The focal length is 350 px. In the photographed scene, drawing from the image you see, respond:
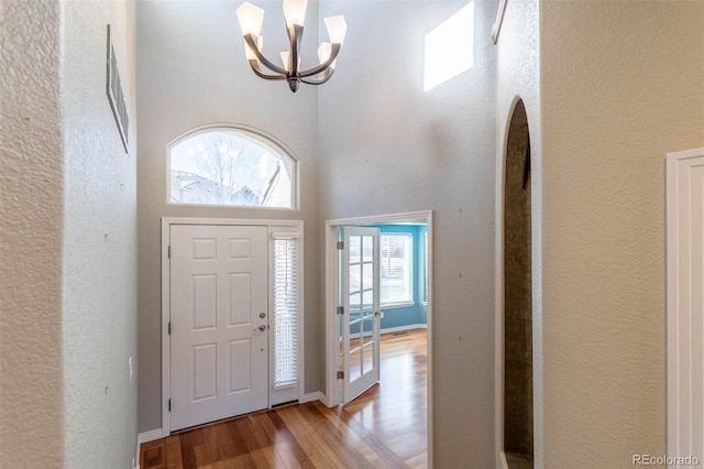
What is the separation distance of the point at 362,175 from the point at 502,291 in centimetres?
177

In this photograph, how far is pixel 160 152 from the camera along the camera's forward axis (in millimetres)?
3232

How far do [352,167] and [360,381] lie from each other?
2.45 metres

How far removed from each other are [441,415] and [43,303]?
2536mm

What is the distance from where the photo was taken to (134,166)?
8.54 ft

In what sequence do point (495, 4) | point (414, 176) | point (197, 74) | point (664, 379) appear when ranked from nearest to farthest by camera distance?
point (664, 379) → point (495, 4) → point (414, 176) → point (197, 74)

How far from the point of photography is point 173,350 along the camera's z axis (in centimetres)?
331

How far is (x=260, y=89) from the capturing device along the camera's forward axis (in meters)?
3.71

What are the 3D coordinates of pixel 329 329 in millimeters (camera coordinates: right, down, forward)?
(-247, 1044, 3820)

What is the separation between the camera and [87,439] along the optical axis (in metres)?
0.67

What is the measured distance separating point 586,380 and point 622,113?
29.6 inches

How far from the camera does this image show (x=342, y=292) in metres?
3.88

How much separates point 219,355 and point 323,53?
2.94 metres

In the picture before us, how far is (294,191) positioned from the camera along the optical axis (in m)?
3.94

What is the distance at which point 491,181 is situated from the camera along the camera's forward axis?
2.10m

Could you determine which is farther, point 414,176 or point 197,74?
point 197,74

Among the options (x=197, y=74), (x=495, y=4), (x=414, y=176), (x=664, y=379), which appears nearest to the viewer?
(x=664, y=379)

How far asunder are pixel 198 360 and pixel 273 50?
3.31 meters

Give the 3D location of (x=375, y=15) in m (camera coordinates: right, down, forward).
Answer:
(0.21, -1.97, 3.13)

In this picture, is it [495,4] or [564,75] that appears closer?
[564,75]

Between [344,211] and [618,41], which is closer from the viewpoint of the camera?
[618,41]

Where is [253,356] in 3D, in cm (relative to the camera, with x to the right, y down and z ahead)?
(-104, 128, 368)

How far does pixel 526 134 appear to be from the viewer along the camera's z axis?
1.82 meters
